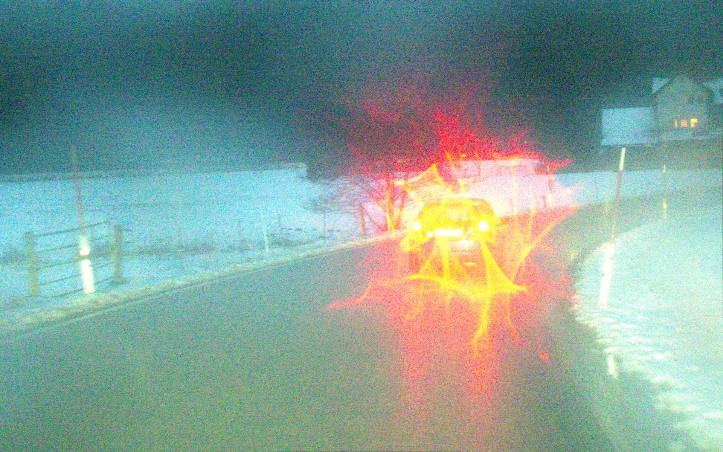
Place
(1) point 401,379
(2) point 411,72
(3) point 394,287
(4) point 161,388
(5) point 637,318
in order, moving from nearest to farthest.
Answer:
1. (4) point 161,388
2. (1) point 401,379
3. (5) point 637,318
4. (3) point 394,287
5. (2) point 411,72

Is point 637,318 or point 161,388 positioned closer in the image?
point 161,388

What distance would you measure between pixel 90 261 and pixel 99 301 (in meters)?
0.59

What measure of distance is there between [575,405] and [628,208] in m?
8.26

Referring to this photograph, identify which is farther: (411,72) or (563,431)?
(411,72)

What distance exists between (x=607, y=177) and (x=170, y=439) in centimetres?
1089

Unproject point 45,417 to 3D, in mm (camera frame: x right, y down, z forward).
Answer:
(-2212, 1375, 9100)

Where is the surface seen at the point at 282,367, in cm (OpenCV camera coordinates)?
(-69, 130, 1162)

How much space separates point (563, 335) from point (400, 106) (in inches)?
2126

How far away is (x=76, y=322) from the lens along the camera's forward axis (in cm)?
1554

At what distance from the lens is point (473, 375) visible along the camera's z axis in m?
11.6

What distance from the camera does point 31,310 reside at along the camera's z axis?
59.1 ft

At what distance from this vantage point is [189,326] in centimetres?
1515

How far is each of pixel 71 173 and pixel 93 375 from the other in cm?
820

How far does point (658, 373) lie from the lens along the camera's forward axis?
11.6 metres

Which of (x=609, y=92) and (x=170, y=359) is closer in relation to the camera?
(x=170, y=359)

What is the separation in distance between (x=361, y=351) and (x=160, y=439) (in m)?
4.97

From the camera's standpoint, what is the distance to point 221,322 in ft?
51.9

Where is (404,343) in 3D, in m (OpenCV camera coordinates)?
(0.50, 1.34, 14.31)

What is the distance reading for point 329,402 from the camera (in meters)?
9.88

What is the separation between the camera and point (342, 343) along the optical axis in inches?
550

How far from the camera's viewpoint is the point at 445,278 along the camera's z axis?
24.2m

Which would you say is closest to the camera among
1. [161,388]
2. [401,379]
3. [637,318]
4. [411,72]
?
[161,388]
